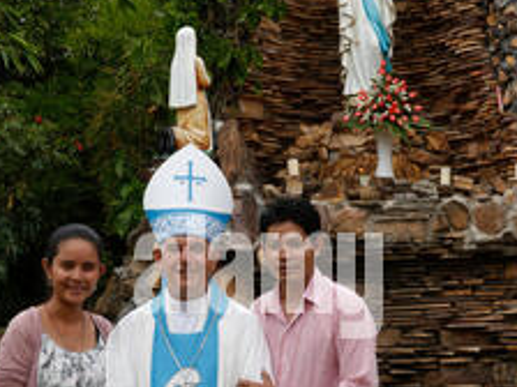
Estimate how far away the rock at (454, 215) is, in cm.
872.7
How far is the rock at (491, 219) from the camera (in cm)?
870.3
